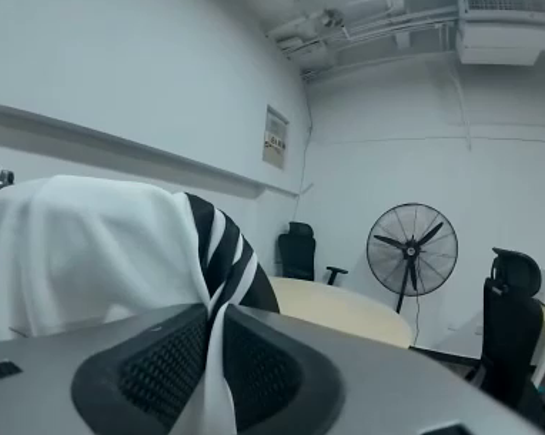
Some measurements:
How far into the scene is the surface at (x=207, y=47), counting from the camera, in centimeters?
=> 125.2 centimeters
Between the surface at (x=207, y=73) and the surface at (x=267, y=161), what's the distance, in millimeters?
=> 961 millimeters
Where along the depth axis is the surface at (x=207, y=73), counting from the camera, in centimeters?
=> 129.0 centimeters
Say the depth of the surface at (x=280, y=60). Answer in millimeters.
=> 2074 millimeters
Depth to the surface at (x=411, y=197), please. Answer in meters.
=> 2.098 meters
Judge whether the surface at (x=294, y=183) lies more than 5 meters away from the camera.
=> No
